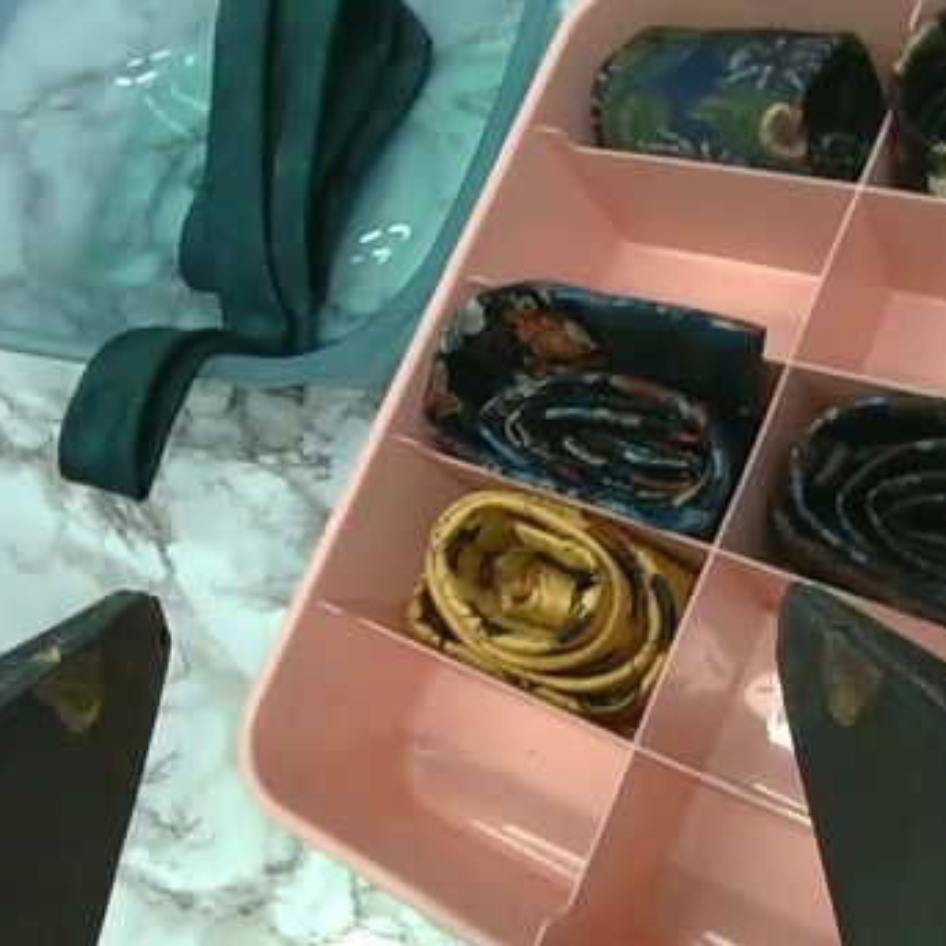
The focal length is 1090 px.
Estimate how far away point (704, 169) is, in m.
0.351
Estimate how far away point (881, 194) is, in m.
0.317
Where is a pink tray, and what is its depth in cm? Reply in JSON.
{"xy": [641, 875], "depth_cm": 32.5}
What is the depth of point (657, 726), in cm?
30.3
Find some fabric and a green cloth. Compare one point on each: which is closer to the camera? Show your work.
Fabric: pixel (787, 103), depth ≈ 32.6 cm
Green cloth: pixel (321, 51), depth ≈ 48.1 cm
Compare the depths: 32.6 < 48.1
Closer: fabric
